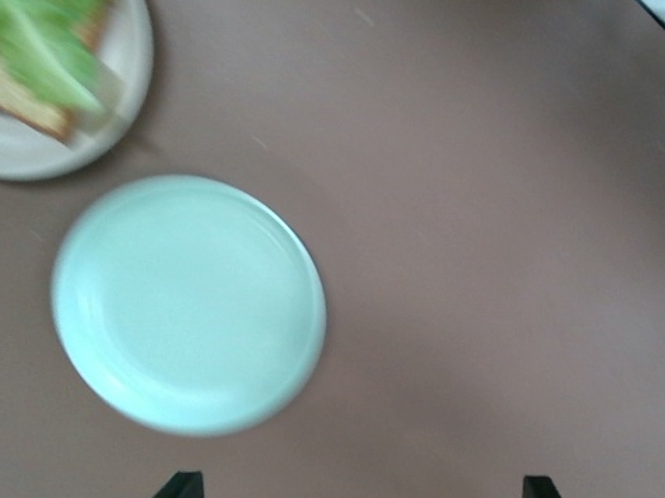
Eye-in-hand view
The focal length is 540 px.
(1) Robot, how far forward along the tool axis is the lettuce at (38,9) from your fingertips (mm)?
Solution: 220 millimeters
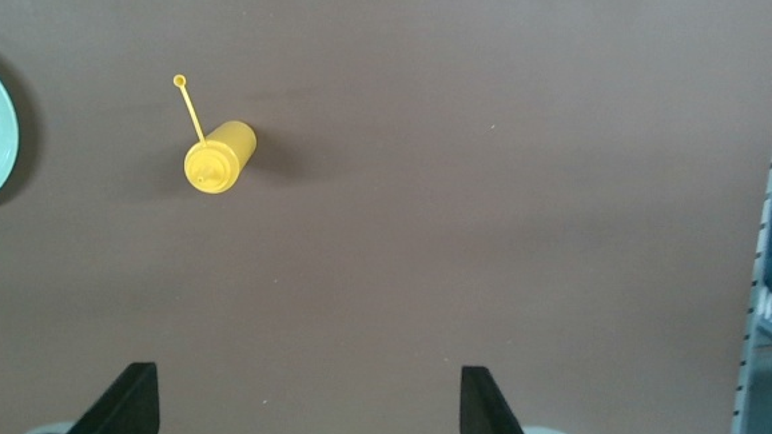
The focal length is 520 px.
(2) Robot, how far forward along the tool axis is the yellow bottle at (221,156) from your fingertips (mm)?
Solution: 283 millimeters
